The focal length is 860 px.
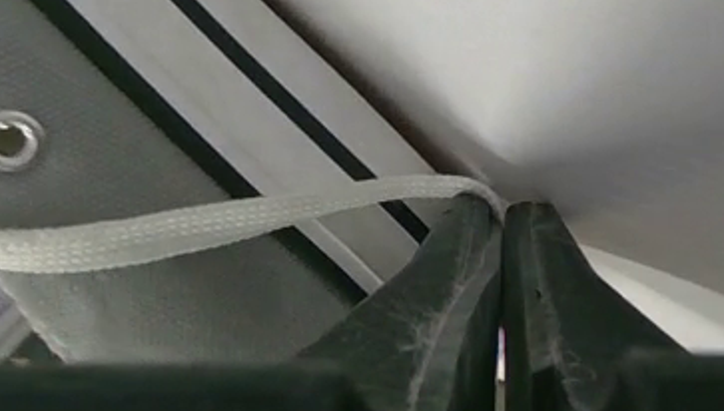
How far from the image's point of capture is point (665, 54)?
0.093m

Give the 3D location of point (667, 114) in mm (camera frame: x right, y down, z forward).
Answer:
(38, -11, 102)

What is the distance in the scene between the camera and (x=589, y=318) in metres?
0.088

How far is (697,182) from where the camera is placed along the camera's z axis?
109mm

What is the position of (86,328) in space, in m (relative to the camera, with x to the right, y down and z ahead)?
(-0.044, 0.020, 0.155)

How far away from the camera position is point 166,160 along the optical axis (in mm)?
143

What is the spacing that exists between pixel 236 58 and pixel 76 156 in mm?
28

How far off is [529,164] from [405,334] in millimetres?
56

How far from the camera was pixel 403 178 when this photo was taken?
0.145 m

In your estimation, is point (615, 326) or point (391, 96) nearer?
point (615, 326)

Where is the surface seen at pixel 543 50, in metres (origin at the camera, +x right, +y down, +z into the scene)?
(0.023, -0.020, 0.108)

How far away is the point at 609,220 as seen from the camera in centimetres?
13.2

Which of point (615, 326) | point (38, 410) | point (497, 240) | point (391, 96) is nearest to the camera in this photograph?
point (38, 410)

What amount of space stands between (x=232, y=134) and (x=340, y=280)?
1.33 inches

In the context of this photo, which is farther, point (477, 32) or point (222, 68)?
point (222, 68)

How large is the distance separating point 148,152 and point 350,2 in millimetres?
39

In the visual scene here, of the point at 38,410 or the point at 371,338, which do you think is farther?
the point at 371,338

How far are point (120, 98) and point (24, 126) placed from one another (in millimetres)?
13

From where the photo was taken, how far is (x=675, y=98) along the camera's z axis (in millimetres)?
98

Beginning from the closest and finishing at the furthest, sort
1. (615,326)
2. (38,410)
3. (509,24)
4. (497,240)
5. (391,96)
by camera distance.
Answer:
(38,410) → (615,326) → (509,24) → (497,240) → (391,96)

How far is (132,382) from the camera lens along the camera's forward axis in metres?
0.036

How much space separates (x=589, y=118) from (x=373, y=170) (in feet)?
0.155

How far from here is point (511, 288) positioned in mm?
113
